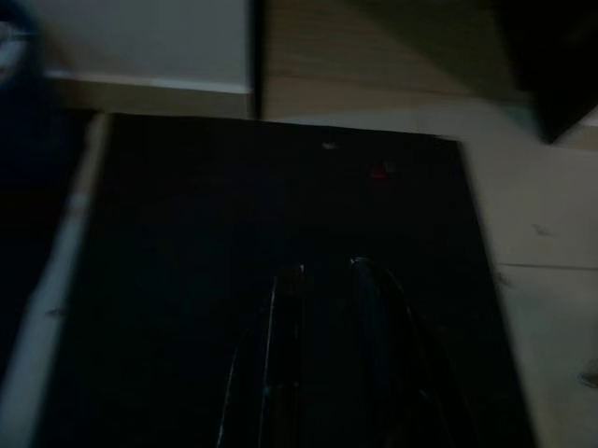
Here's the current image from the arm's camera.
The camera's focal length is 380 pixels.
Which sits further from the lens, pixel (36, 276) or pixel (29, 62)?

pixel (36, 276)

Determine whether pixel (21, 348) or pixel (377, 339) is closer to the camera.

pixel (377, 339)

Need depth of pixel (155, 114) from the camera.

~0.917 meters

